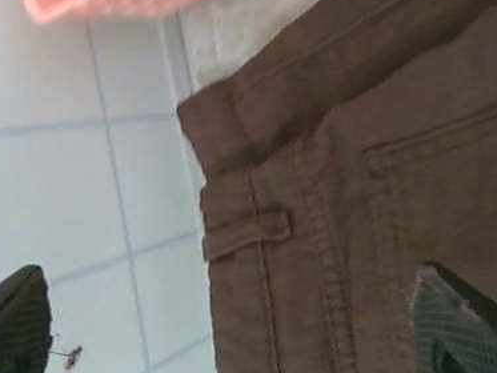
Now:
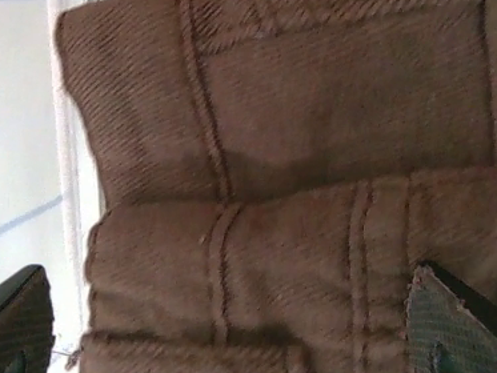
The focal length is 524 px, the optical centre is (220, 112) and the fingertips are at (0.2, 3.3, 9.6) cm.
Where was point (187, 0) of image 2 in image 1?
[224, 85]
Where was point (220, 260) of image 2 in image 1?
[248, 180]
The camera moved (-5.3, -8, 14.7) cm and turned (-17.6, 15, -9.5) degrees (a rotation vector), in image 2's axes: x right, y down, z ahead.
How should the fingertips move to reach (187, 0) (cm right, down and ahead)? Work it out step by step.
Same point in image 1: (224, 85)
Lens distortion: small
Corrected for the turn = (224, 85) rotated by (17.6, -15, 9.5) degrees = (98, -100)
Shift in y = -100 − 0 = -100 px
Pixels from centre = -100 − 112 = -212 px
Depth = (focal length × move down − pixels from centre × move ahead) / shift = (524 × (-8) − (-212) × 14.7) / (-100) = (-4192 − (-3116.4)) / (-100) = -1075.6 / (-100) = 10.8 cm
Right of the camera = (x − centre x) × depth / focal length = (187 − 220) × 10.8 / 524 = -0.7 cm
Down from the camera = (y − centre y) × depth / focal length = (0 − 112) × 10.8 / 524 = -2.3 cm
Offset = (right, down, depth) − fingertips = (-0.7, -2.3, 10.8) − (0.2, 3.3, 9.6) = (-0.9, -5.6, 1.2) cm
Would the fingertips close on that exact spot? no
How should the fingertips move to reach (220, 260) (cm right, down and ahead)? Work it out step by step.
Same point in image 1: (248, 180)
Lens distortion: small
Corrected for the turn = (248, 180) rotated by (17.6, -15, 9.5) degrees = (110, 9)
Shift in y = 9 − 260 = -251 px
Pixels from centre = 9 − 112 = -103 px
Depth = (focal length × move down − pixels from centre × move ahead) / shift = (524 × (-8) − (-103) × 14.7) / (-251) = (-4192 − (-1514.1)) / (-251) = -2677.9 / (-251) = 10.7 cm
Right of the camera = (x − centre x) × depth / focal length = (220 − 220) × 10.7 / 524 = 0.0 cm
Down from the camera = (y − centre y) × depth / focal length = (260 − 112) × 10.7 / 524 = 3.0 cm
Offset = (right, down, depth) − fingertips = (0.0, 3.0, 10.7) − (0.2, 3.3, 9.6) = (-0.2, -0.3, 1.1) cm
Would the fingertips close on that exact spot? maybe
